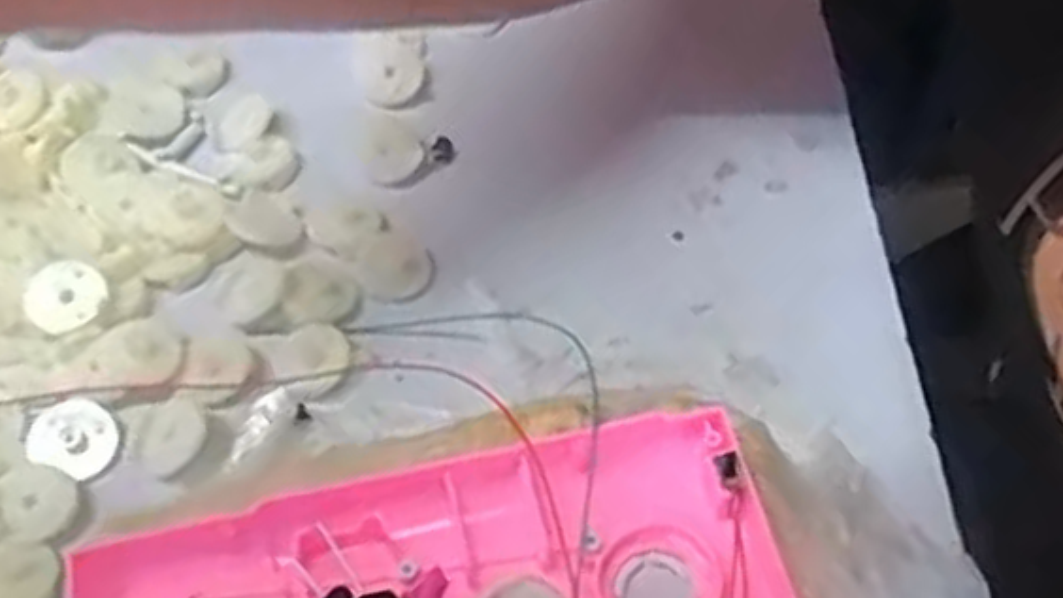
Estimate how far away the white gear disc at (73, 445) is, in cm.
34.6
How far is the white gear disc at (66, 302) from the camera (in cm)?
36.9
